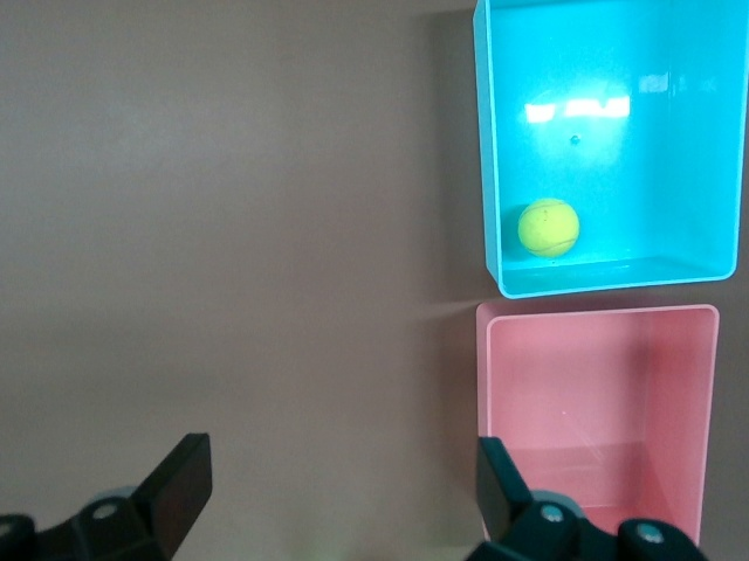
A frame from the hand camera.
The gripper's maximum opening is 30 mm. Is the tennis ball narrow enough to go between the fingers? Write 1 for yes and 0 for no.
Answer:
0
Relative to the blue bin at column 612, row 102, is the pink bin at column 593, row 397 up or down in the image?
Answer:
down
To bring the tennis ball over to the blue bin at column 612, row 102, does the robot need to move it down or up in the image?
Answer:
up
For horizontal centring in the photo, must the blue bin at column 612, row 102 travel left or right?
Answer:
left
